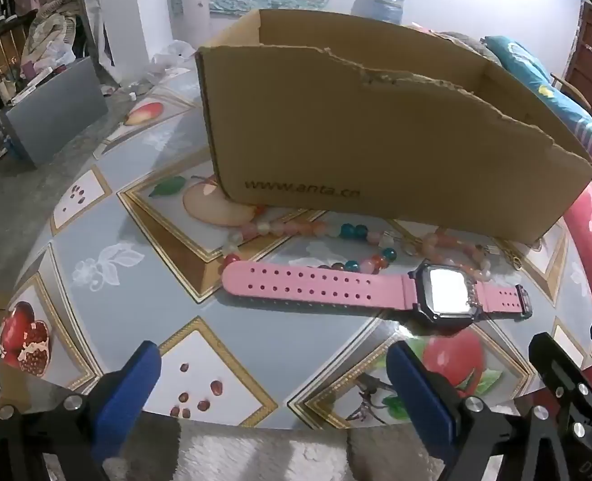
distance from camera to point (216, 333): 5.8 inches
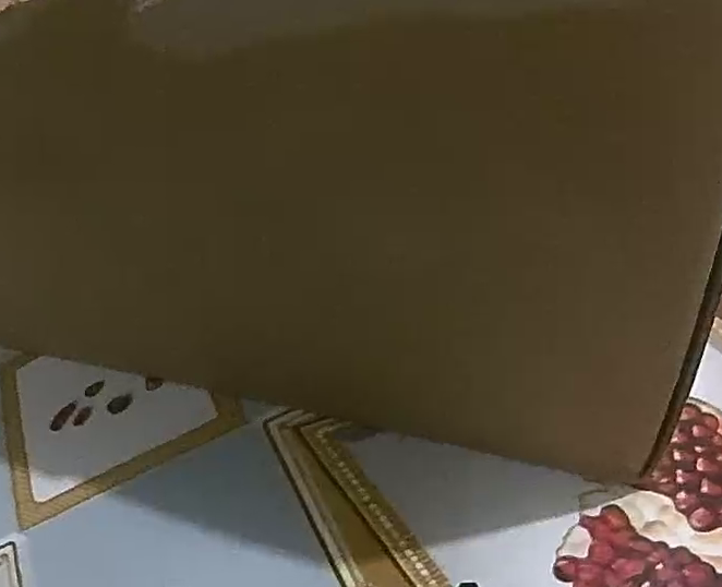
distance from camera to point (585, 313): 4.0 inches
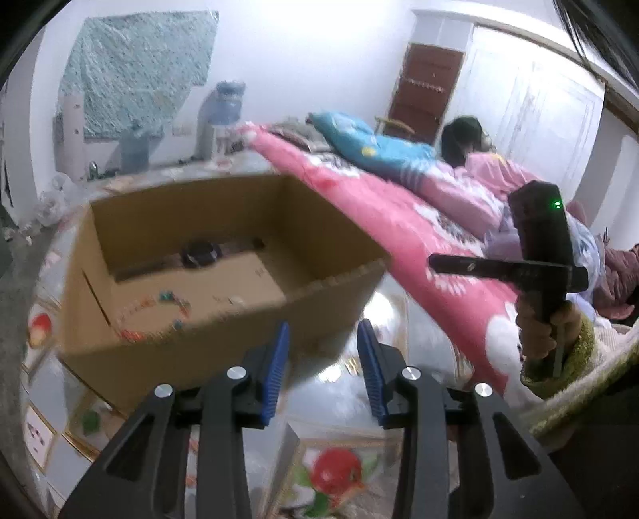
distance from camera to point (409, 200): 25.9 inches
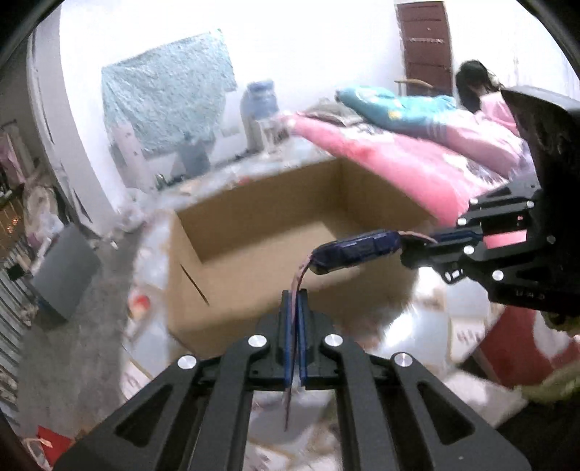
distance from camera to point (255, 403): 8.2 inches
